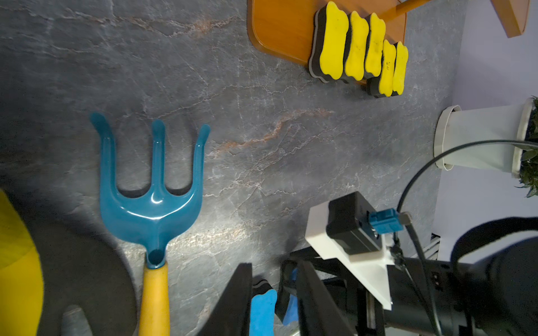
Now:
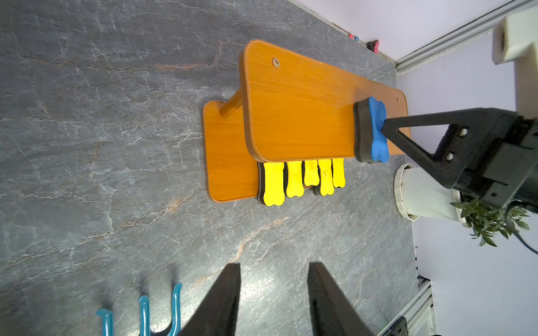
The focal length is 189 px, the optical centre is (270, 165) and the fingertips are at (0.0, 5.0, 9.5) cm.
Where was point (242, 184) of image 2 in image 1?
[292, 37]
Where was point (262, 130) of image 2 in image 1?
out of view
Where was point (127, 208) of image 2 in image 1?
out of view
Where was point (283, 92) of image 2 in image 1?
out of view
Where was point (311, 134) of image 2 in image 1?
out of view
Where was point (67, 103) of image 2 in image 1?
out of view
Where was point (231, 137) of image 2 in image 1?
out of view
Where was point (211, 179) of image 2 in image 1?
[256, 8]
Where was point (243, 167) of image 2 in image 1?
[296, 13]
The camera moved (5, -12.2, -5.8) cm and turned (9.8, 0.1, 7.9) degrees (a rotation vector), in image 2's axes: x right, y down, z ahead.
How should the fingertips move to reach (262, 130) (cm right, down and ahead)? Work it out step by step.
Same point in image 1: out of view, so can't triangulate
Depth ≈ 15.1 cm
Right of the camera = (x − centre x) × depth ÷ focal length = (262 − 270) × 15.1 ÷ 189 = -0.6 cm
Down from the camera = (y − centre y) × depth ÷ focal length = (130 − 165) × 15.1 ÷ 189 = -2.8 cm
Offset = (right, down, depth) − fingertips = (-0.6, -2.8, 15.1) − (0.0, 5.0, 9.5) = (-0.6, -7.8, 5.6) cm
Between the fingers? no
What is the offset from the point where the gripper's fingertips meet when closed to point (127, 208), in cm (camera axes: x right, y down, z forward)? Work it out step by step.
Same point in image 1: out of view, so can't triangulate
Depth ≈ 21.2 cm
Right of the camera ≈ -16.2 cm
Down from the camera ≈ 4.5 cm
Offset = (right, down, depth) − fingertips = (-16.2, 4.5, 21.2) − (0.0, 5.0, 9.5) = (-16.2, -0.5, 11.7) cm
Between the fingers? no
